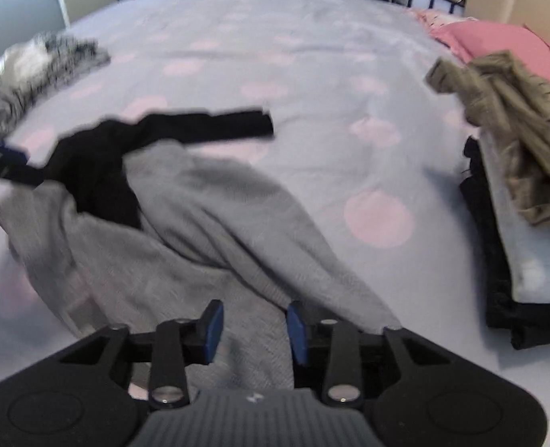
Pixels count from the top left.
Q: Tell me how far into the scene the point at (281, 31) sits, measured from the camera.
A. 411 millimeters B. 629 millimeters
A: B
Q: Depth-wise, which is further back, the point at (208, 149) or the point at (135, 264)?
A. the point at (135, 264) B. the point at (208, 149)
A: B
Q: Guess how far the point at (503, 186) is from the lens.
A. 108 millimeters B. 324 millimeters C. 63 millimeters D. 187 millimeters
A: D
Q: how far away is the point at (10, 259) from the camera in this shot
A. 596 millimeters B. 147 millimeters C. 374 millimeters D. 234 millimeters
A: D
